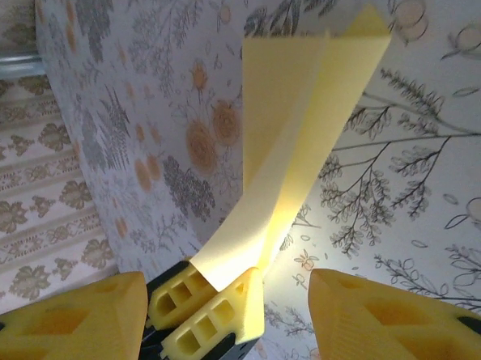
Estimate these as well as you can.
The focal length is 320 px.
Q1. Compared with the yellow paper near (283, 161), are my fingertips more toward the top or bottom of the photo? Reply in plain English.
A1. The fingertips are nearer the bottom of the photo than the yellow paper near (283, 161).

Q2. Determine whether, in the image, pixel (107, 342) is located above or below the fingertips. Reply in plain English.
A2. In the image, pixel (107, 342) is below the fingertips.

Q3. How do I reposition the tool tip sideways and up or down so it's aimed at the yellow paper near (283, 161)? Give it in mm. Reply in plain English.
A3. Needs 25 mm right and 15 mm up to point at the yellow paper.

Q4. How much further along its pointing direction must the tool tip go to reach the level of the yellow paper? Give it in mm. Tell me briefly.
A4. 56 mm from the fingertips.

